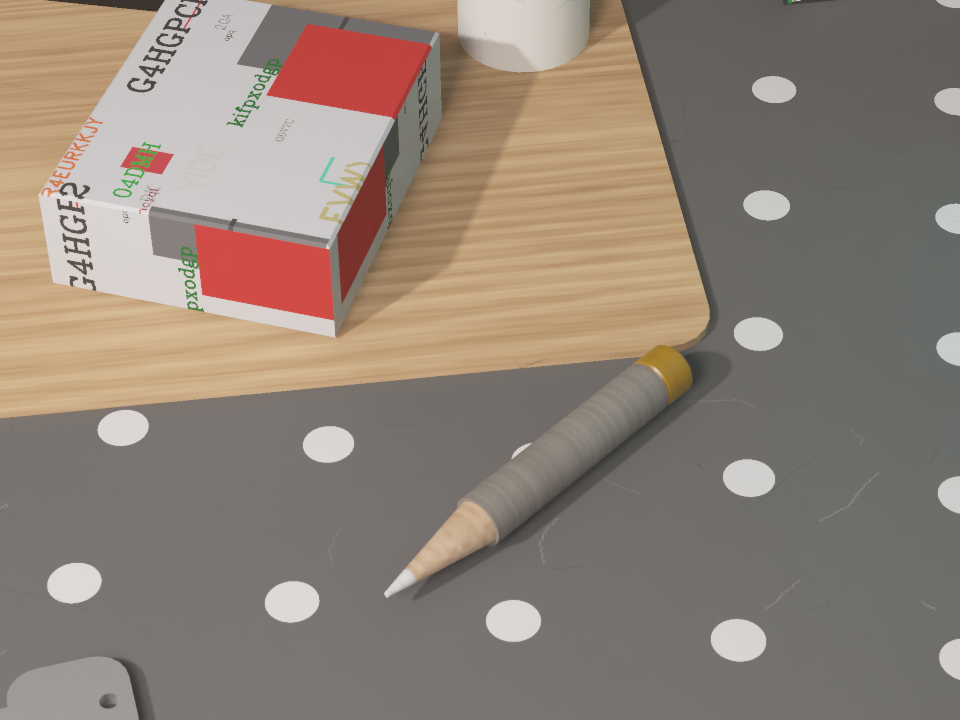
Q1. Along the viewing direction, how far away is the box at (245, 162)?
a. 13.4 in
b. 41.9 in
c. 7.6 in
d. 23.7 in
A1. d.

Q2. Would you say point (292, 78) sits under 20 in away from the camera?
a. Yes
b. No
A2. b.

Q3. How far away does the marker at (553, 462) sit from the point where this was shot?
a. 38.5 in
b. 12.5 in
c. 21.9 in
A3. c.

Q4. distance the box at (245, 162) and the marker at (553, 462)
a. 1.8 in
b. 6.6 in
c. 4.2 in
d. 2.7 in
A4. c.

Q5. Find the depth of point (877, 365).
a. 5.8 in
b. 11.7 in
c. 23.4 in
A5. c.

